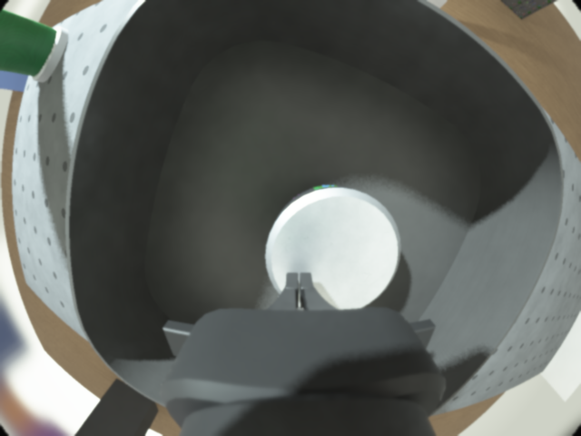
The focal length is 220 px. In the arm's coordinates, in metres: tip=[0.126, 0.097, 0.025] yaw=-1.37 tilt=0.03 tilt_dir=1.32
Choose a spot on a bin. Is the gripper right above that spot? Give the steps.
Bin: pixel (286, 125)
Where the gripper would land: (298, 277)
Gap right in the picture ≈ -0.009 m
Gap up in the picture ≈ 0.093 m
Picture right, in the arm's axes = (cos(yaw), sin(yaw)) = (cos(-1.37), sin(-1.37)) = (0.199, -0.980)
Picture up, in the arm's axes = (-sin(yaw), cos(yaw)) = (0.980, 0.199)
Move = gap right × picture right + gap up × picture up = -0.009 × (0.199, -0.980) + 0.093 × (0.980, 0.199) = (0.089, 0.027) m
Goal = tip + move = (0.126, 0.097) + (0.089, 0.027) = (0.215, 0.124) m
Distance to move = √(0.089² + 0.027²) = 0.093 m
Lined up (within 0.02 m)? 0.093 ≥ 0.02, so no
